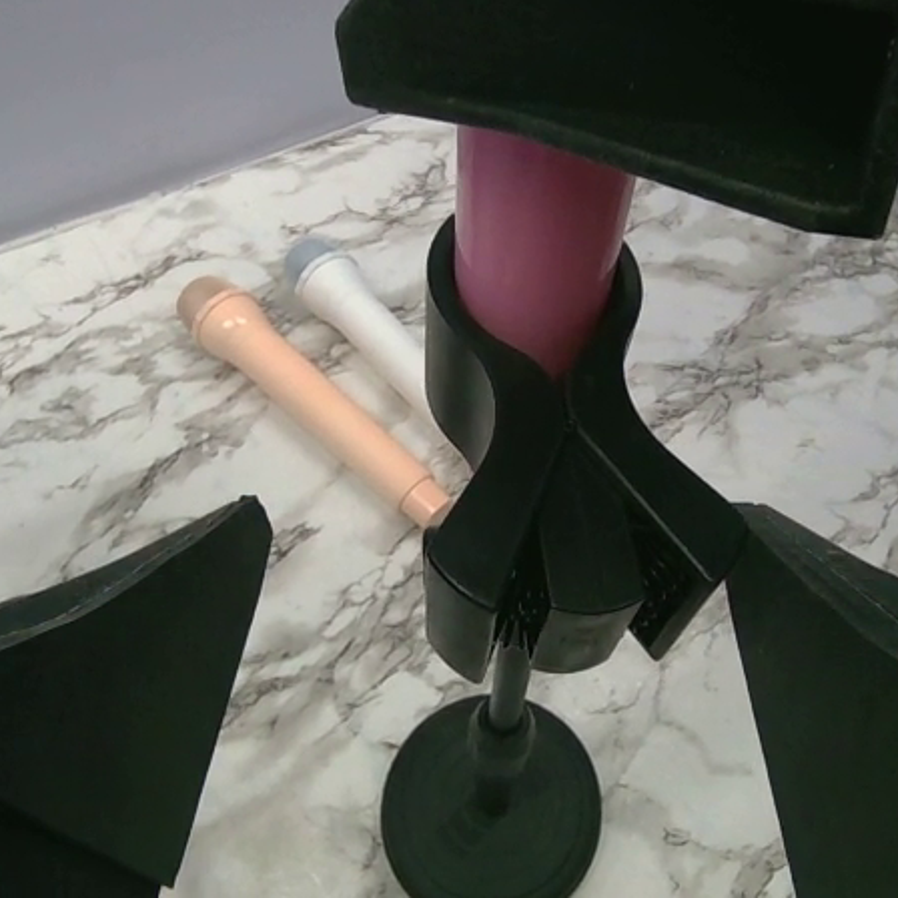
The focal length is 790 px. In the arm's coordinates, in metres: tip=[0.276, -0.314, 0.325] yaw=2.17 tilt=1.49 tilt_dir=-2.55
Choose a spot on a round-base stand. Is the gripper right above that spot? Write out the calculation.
Round-base stand: pixel (480, 822)
Where the gripper would land: (498, 525)
Gap right in the image ≈ 0.005 m, ignoring height (the point only appears left of the landing spot because of the viewpoint)
Gap up in the image ≈ -0.010 m
Image right, in the arm's axes = (cos(yaw), sin(yaw)) = (cos(2.17), sin(2.17)) = (-0.564, 0.826)
Image up, in the arm's axes = (-sin(yaw), cos(yaw)) = (-0.826, -0.564)
Move = gap right × image right + gap up × image up = 0.005 × (-0.564, 0.826) + (-0.010) × (-0.826, -0.564) = (0.005, 0.010) m
New position = tip + move = (0.276, -0.314) + (0.005, 0.010) = (0.281, -0.304) m
Length of the move = √(0.005² + 0.010²) = 0.011 m
Lined up (within 0.02 m)? 0.011 < 0.02, so yes
